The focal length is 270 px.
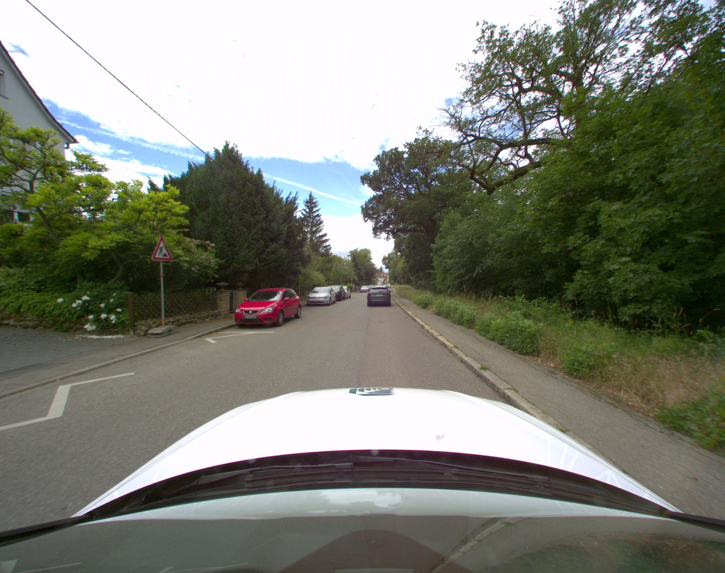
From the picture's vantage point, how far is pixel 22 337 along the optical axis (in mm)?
7243

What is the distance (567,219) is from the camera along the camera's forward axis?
9001mm

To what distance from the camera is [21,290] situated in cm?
841

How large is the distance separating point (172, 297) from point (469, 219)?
14797 millimetres

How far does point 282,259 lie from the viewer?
1509 cm

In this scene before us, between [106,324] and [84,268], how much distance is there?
2.17 m

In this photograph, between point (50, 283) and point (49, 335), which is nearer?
point (49, 335)

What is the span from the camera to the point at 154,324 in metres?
8.33

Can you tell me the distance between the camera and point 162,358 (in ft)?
18.7

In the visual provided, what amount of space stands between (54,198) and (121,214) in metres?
1.91

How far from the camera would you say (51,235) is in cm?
936

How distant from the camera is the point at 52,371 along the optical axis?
15.5 ft

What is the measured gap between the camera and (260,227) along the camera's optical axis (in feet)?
44.6

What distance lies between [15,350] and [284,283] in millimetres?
14214

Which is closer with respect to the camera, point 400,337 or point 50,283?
point 400,337

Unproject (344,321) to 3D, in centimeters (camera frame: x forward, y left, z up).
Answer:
(1140, 98, -150)

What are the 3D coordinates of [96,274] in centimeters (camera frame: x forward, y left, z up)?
(871, 870, 33)

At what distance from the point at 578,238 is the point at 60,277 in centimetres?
1664

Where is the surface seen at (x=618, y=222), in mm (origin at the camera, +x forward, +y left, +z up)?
(5153, -4759, 1178)

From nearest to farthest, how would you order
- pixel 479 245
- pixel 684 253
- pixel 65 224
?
pixel 684 253 → pixel 65 224 → pixel 479 245

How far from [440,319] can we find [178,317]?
9630 mm

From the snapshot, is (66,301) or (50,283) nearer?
(66,301)

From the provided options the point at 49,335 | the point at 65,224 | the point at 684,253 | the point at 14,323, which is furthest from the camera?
the point at 65,224
